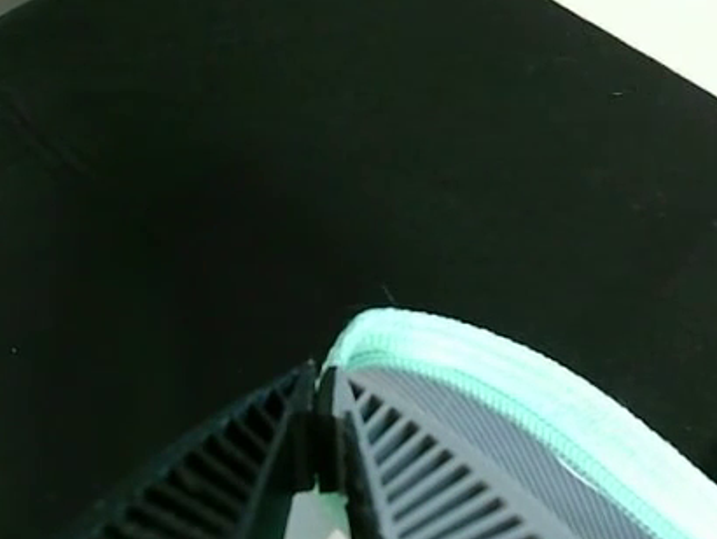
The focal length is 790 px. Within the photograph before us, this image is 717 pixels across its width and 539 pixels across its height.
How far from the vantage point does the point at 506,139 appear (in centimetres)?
38.9

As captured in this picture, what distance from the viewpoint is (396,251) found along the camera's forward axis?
0.365m

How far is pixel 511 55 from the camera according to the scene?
409 millimetres

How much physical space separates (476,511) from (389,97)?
32.8cm

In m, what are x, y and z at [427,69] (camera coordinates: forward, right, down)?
(0.406, 0.035, -0.103)

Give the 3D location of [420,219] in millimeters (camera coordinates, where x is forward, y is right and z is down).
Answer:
(372, 29, -23)

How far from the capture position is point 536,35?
0.413m

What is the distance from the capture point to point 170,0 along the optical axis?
408mm

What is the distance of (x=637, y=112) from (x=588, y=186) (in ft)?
0.159

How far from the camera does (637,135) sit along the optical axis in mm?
385

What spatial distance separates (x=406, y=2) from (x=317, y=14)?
0.048m

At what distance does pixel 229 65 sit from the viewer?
15.72 inches

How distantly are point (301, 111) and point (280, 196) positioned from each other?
0.050 m

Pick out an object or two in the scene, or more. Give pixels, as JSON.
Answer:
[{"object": "pouch", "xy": [576, 459]}]

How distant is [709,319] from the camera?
35.6cm
